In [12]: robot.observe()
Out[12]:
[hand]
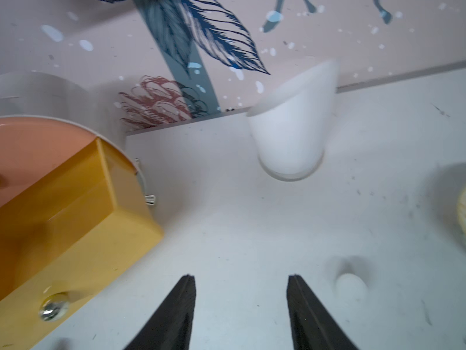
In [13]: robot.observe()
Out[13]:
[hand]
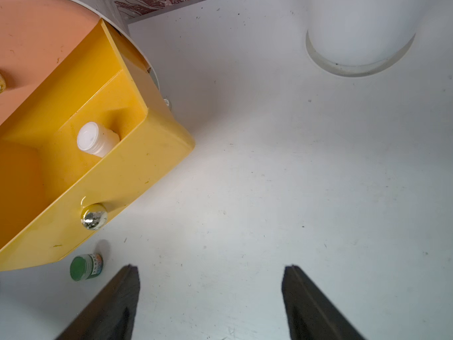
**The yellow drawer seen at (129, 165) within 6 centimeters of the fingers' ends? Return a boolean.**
False

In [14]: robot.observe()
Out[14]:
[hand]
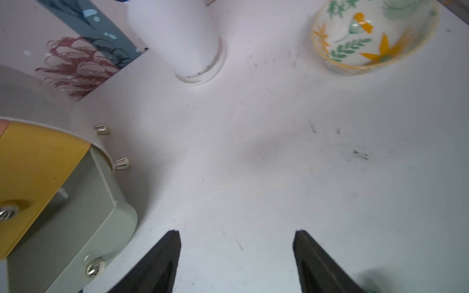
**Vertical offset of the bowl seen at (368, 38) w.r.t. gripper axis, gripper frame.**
11.0 centimeters up.

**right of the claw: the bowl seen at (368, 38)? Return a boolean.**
True

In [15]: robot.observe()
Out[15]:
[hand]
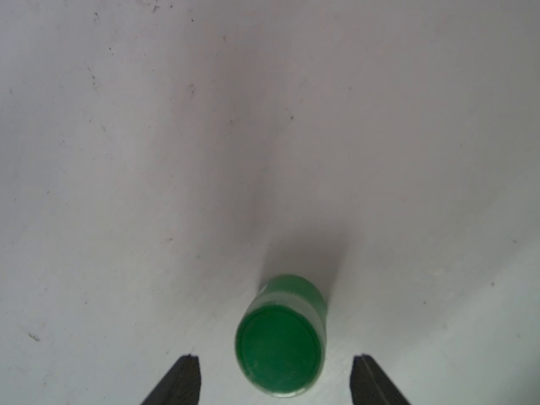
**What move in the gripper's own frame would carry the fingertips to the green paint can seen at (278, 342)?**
0.1 centimeters to the right, then 0.2 centimeters up, then 0.8 centimeters forward.

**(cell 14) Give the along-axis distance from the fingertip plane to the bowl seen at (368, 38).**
21.5 centimeters.

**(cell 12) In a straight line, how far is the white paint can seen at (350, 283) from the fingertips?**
19.2 centimeters.

